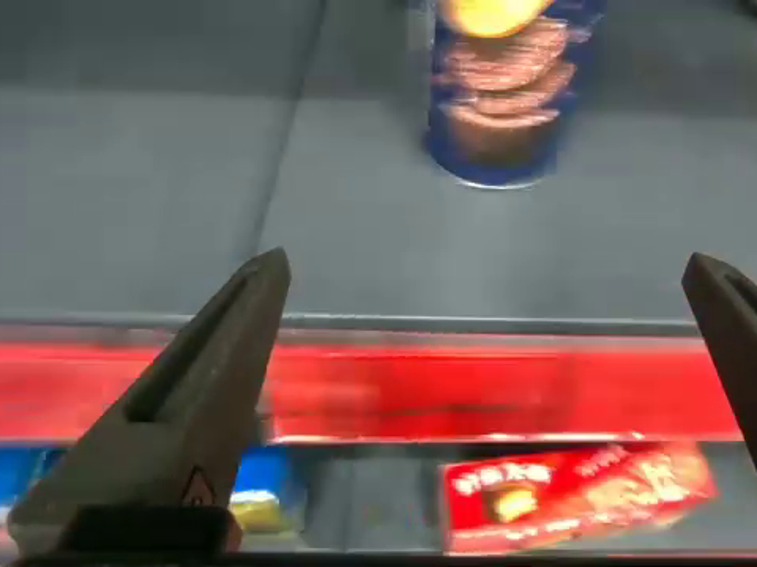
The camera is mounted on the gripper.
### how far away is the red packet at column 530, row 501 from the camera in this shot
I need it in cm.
That's 44.8 cm.

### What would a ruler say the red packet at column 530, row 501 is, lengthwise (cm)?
My estimate is 24.4 cm.

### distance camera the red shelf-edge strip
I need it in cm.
The red shelf-edge strip sits about 18.6 cm away.

